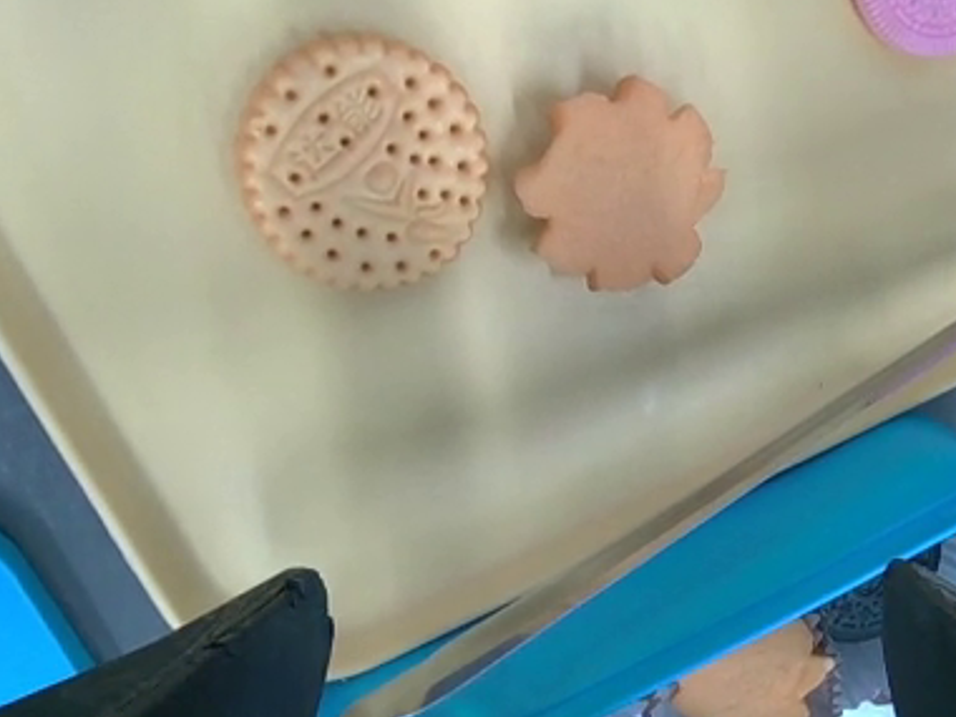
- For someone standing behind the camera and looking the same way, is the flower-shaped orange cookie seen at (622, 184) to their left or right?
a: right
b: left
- a: right
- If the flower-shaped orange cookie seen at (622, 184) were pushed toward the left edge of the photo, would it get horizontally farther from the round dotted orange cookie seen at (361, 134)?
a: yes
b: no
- b: no
